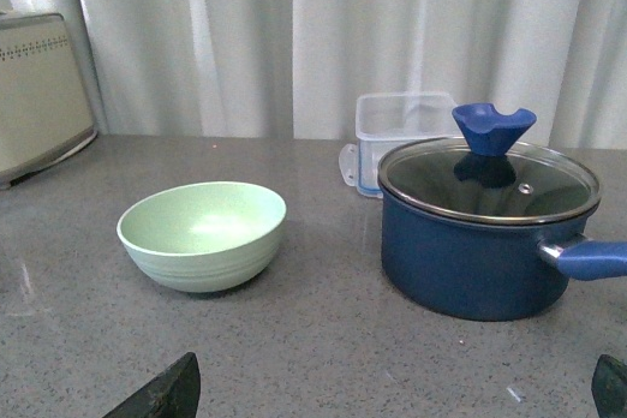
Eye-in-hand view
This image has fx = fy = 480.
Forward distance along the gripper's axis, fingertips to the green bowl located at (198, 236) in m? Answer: 0.322
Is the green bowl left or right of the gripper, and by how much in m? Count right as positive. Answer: -0.148
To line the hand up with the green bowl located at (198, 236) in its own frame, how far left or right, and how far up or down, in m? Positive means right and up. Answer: (-0.148, -0.136)
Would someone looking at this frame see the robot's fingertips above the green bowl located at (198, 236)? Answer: no
